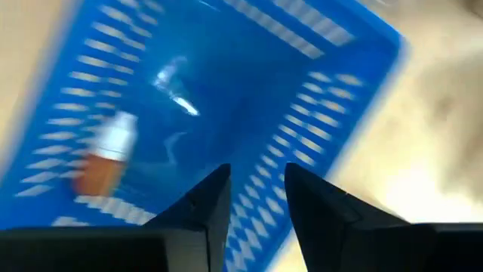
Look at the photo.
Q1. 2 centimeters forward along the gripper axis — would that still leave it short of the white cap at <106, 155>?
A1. Yes

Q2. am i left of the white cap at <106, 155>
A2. No

